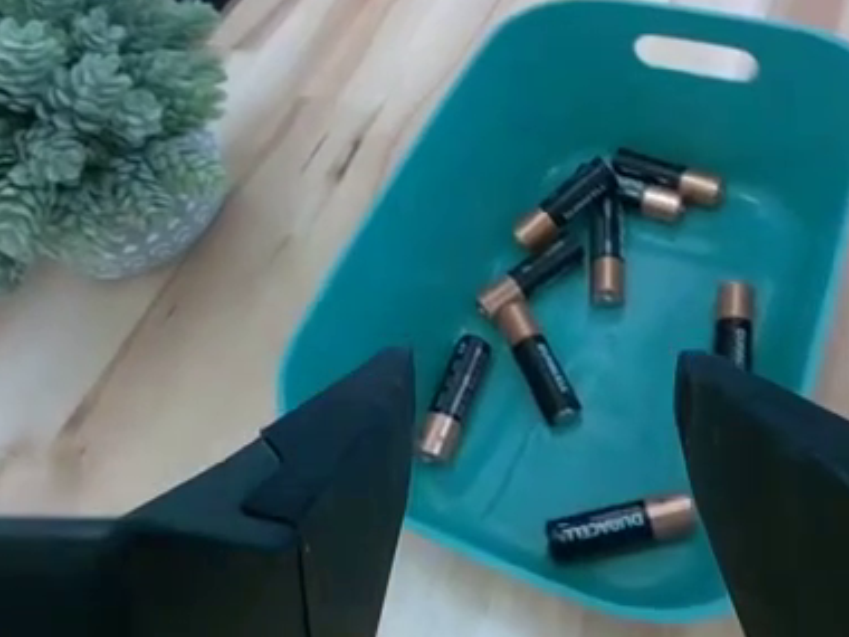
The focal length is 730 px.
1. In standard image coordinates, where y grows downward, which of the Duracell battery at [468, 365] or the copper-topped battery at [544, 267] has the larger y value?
the Duracell battery
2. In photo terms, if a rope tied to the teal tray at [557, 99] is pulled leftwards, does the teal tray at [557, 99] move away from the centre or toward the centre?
toward the centre
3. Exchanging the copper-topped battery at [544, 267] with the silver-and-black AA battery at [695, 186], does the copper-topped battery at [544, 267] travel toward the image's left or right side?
right
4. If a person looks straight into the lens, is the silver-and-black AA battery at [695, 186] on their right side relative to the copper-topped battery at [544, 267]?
no
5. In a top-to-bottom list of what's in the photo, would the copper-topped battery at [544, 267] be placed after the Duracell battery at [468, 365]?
no
